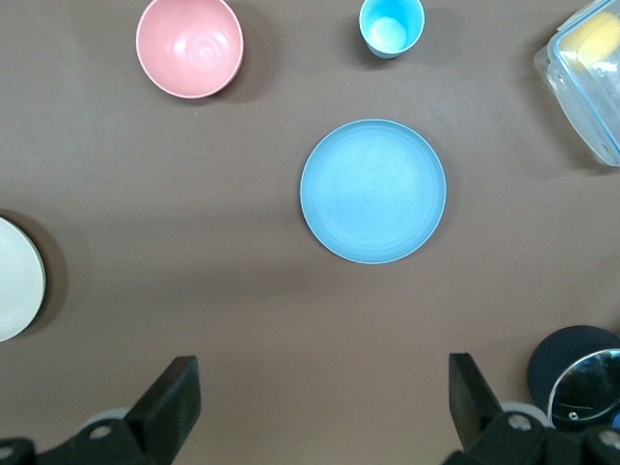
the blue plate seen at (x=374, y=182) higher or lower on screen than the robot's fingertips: higher
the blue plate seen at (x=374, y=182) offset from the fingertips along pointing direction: 43.8 cm
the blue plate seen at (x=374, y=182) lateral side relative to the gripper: right
